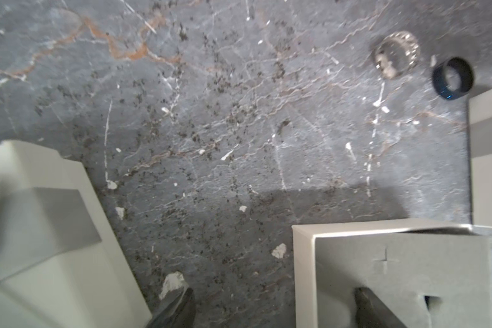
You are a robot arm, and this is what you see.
Query: Should the end effector go left or right so it's aligned with the box @ (x=304, y=297)?
Result: right
Query: Checking: how far is the box @ (x=304, y=297) from my camera right now (inches)? Leave out the unit.
Result: 3.6
